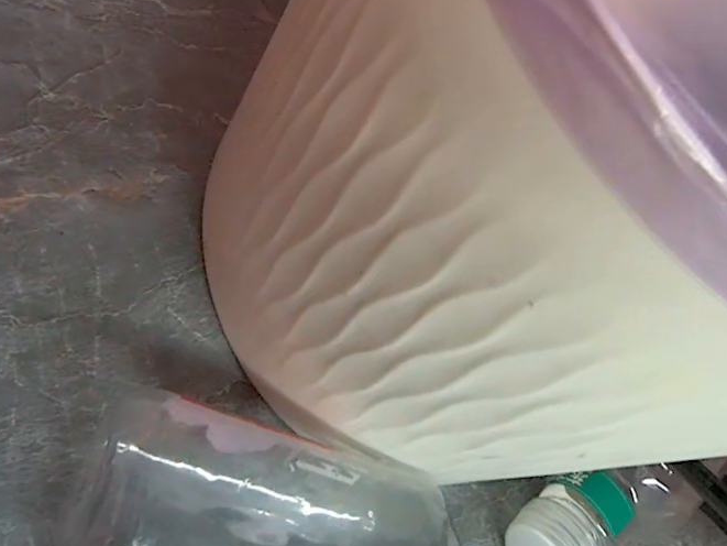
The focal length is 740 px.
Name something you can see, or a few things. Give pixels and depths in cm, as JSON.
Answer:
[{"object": "cream ribbed bin", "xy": [449, 239], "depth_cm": 19.2}]

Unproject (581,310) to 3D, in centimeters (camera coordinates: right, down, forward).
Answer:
(5.1, 0.7, 17.6)

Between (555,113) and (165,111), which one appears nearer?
(555,113)

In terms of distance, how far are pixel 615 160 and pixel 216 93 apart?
0.273 metres

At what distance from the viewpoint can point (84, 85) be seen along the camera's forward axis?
34.2cm

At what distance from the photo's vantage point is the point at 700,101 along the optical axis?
126 millimetres

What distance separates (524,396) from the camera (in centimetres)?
21.7

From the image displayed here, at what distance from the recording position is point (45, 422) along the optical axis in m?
0.293

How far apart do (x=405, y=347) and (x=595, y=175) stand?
10.1 centimetres

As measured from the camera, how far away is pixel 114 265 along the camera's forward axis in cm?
32.4

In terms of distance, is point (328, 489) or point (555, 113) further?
point (328, 489)

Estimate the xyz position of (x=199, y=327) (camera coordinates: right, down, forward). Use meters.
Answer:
(-0.073, 0.021, 0.335)

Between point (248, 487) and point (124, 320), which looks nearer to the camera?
point (248, 487)

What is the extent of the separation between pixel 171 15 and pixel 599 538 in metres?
0.315

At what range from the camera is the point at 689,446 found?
211mm

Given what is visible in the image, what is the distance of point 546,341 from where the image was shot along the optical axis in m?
0.192

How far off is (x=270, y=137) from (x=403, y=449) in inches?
4.85

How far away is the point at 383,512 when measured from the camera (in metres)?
0.281
